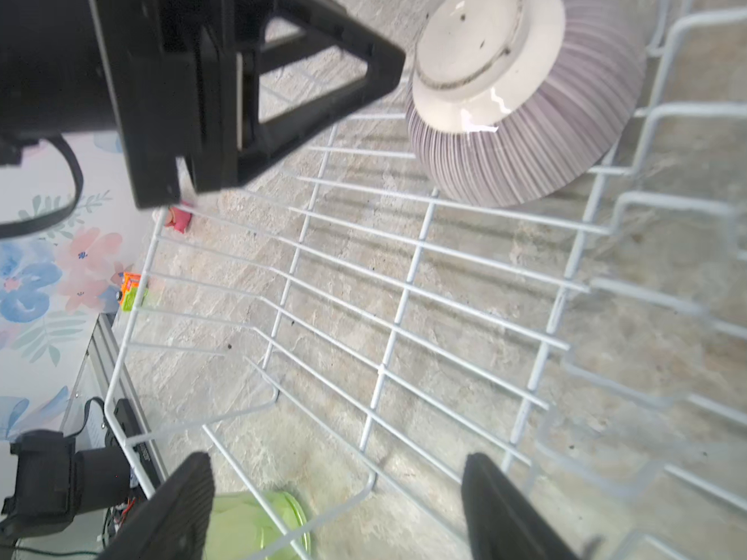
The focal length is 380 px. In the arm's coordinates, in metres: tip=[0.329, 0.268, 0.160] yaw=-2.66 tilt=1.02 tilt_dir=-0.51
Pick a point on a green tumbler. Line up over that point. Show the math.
Green tumbler: at (242, 531)
Going straight down, the gripper lands at: (514, 431)
Offset right in the image ≈ -0.162 m
Offset up in the image ≈ -0.061 m
Image right, in the arm's axes = (cos(yaw), sin(yaw)) = (cos(-2.66), sin(-2.66)) = (-0.886, -0.463)
Image up, in the arm's axes = (-sin(yaw), cos(yaw)) = (0.463, -0.886)
Move = offset right * image right + offset up * image up = -0.162 * (-0.886, -0.463) + (-0.061) * (0.463, -0.886) = (0.115, 0.129) m
New position = tip + move = (0.329, 0.268) + (0.115, 0.129) = (0.444, 0.397) m
Distance to move = sqrt(0.115^2 + 0.129^2) = 0.173 m
Already lined up (within 0.02 m)? 0.173 >= 0.02, so no
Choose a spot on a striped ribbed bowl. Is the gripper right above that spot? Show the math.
Striped ribbed bowl: at (529, 56)
Going straight down, the gripper lands at: (514, 431)
Offset right in the image ≈ 0.050 m
Offset up in the image ≈ 0.136 m
Image right, in the arm's axes = (cos(yaw), sin(yaw)) = (cos(-2.66), sin(-2.66)) = (-0.886, -0.463)
Image up, in the arm's axes = (-sin(yaw), cos(yaw)) = (0.463, -0.886)
Move = offset right * image right + offset up * image up = 0.050 * (-0.886, -0.463) + 0.136 * (0.463, -0.886) = (0.019, -0.144) m
New position = tip + move = (0.329, 0.268) + (0.019, -0.144) = (0.348, 0.124) m
Distance to move = sqrt(0.019^2 + (-0.144)^2) = 0.145 m
Lined up (within 0.02 m)? 0.145 >= 0.02, so no
